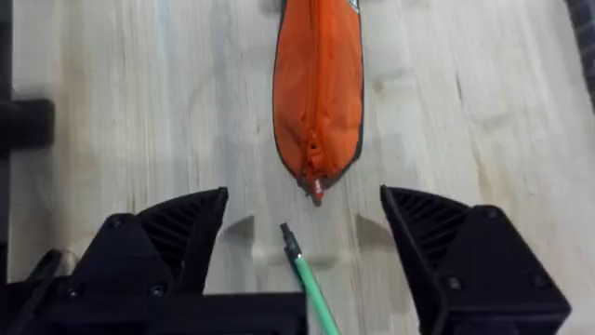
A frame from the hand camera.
Query: Depth-wise, which is further back, the bag @ (317, 84) or the light green pen @ (307, 274)?
Result: The light green pen
Query: Depth-wise, which is further back, the spot at (343, 73) or the spot at (267, 287)?
Result: The spot at (267, 287)
Query: Depth-wise, which is further back, the spot at (330, 133) or the spot at (272, 81)?
Result: The spot at (272, 81)
Query: distance the bag @ (317, 84) and the light green pen @ (307, 274)
Report lengths in cm. Round it.
Result: 17 centimeters
Query: Report the depth value at the spot at (380, 39). Report lengths in cm. Round it.
Result: 36 centimeters
